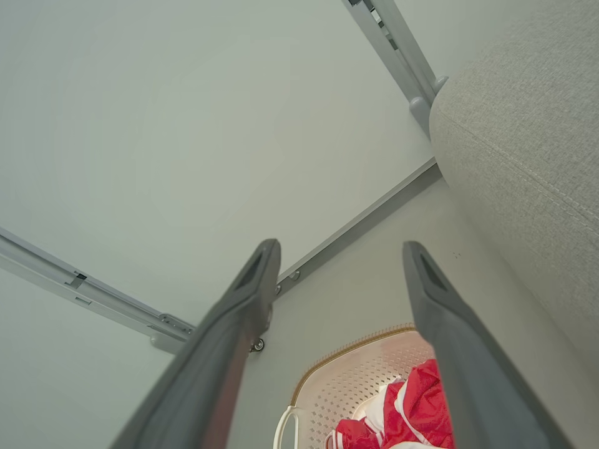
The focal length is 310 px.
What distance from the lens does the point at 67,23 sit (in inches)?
22.90

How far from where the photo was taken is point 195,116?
0.681m

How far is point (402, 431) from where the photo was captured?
16.26 inches

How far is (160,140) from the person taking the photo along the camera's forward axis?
708mm

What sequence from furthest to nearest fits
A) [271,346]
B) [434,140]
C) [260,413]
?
[271,346]
[260,413]
[434,140]

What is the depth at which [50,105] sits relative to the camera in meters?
0.657

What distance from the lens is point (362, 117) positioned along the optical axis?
0.688 metres

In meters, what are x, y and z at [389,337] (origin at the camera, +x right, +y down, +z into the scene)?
(0.136, 0.172, 0.452)

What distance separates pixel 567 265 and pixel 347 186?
1.957 ft

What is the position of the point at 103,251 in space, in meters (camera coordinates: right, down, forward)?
(-0.519, 0.071, 0.860)

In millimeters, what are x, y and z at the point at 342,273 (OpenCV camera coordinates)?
(121, 139, 853)

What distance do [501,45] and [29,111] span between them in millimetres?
860

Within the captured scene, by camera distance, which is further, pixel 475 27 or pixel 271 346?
pixel 271 346

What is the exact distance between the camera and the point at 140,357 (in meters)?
0.827

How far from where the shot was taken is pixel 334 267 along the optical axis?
89.8 centimetres

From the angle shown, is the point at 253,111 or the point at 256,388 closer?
the point at 253,111

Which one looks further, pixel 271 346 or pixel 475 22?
pixel 271 346

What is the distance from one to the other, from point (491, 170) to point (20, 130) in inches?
34.89

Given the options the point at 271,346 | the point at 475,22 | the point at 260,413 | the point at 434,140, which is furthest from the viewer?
the point at 271,346

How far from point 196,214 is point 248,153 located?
8.53 inches

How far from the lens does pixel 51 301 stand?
75.5cm

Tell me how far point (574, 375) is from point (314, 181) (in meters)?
0.609

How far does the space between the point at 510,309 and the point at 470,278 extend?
0.097 metres
